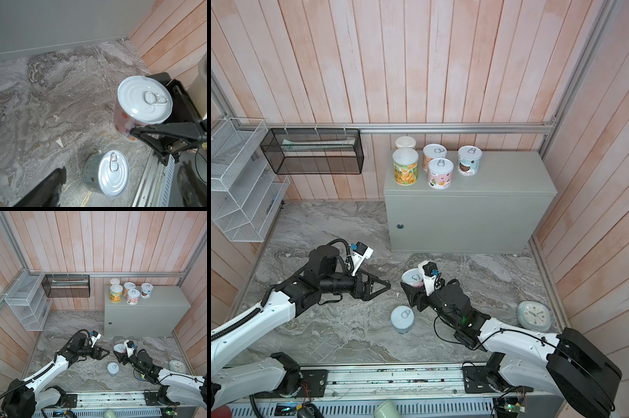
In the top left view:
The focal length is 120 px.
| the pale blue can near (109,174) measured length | 94 millimeters. |
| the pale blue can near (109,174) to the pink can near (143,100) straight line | 147 millimeters. |
